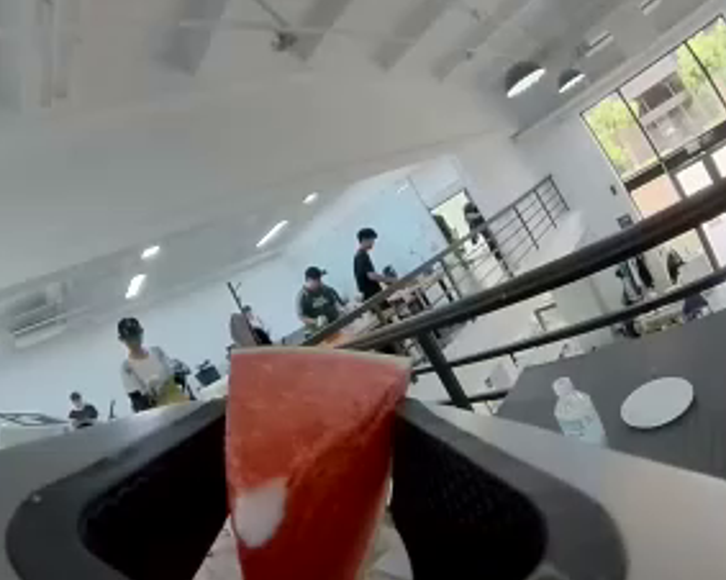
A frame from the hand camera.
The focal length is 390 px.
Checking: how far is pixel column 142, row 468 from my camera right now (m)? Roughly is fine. Pixel column 142, row 468 sits about 0.07 m away.
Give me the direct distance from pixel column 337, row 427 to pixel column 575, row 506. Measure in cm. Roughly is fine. Looks like 5 cm.
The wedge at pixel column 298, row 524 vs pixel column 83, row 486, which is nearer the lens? pixel column 83, row 486
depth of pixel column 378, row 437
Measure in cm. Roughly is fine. Somewhere near 9 cm.
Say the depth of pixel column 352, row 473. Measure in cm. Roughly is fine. 9 cm or so.
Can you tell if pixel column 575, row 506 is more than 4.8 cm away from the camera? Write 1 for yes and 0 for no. 1
